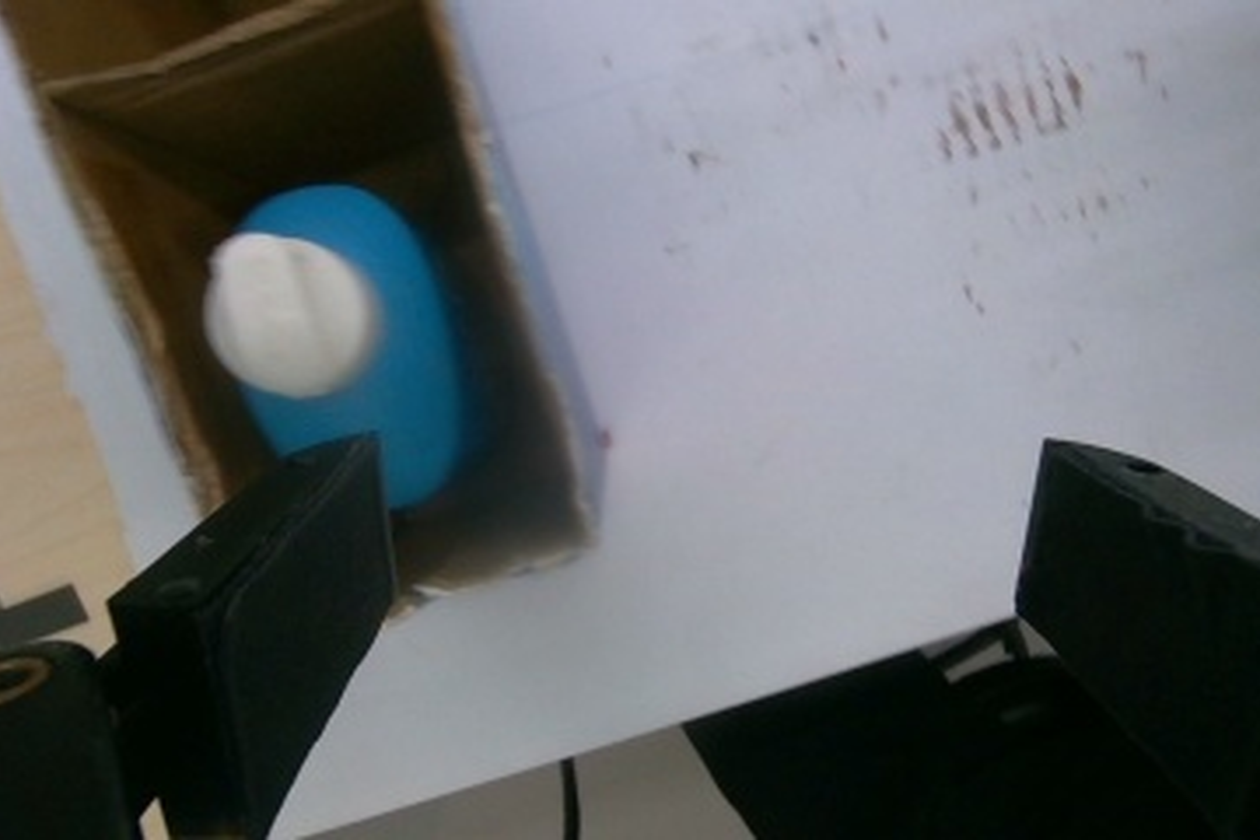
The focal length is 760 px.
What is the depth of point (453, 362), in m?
0.196
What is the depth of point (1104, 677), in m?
0.083
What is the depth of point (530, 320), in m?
0.191
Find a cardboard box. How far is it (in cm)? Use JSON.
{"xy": [222, 103], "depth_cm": 21.2}
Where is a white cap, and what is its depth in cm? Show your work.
Location: (295, 316)
Edges: (281, 392), (304, 243)
Apparent size = sqrt((304 - 281)**2 + (392 - 243)**2) = 151 px
Real size ~ 3.1 cm
Depth = focal length * real size / apparent size = 760 * 3.1 / 151 = 15.6 cm
